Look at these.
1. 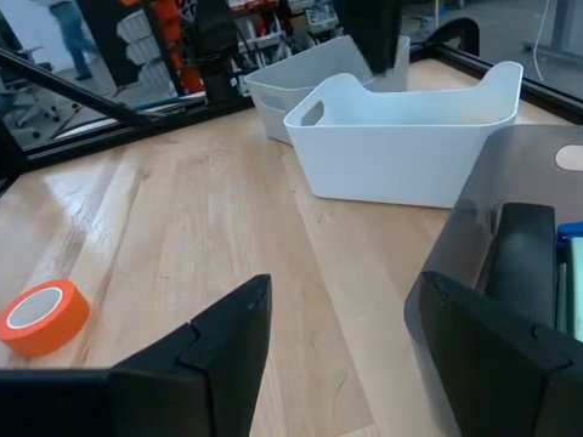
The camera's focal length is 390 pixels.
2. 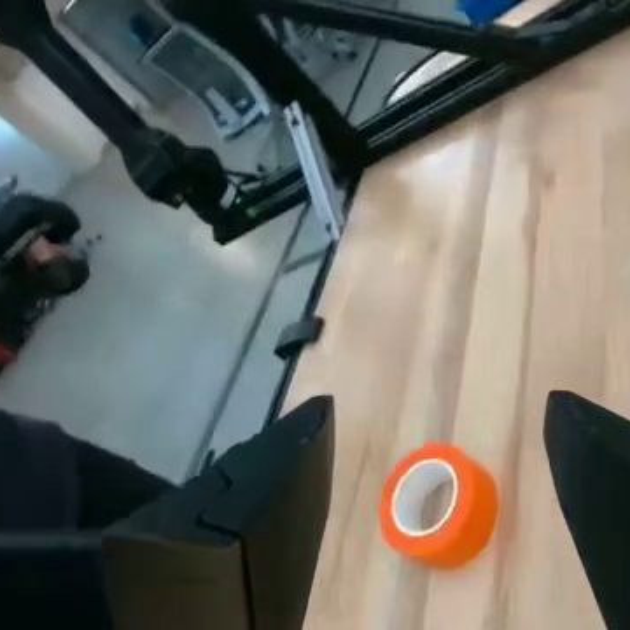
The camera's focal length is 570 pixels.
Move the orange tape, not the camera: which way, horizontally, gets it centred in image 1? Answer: Right.
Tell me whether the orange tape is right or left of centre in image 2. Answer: Right.
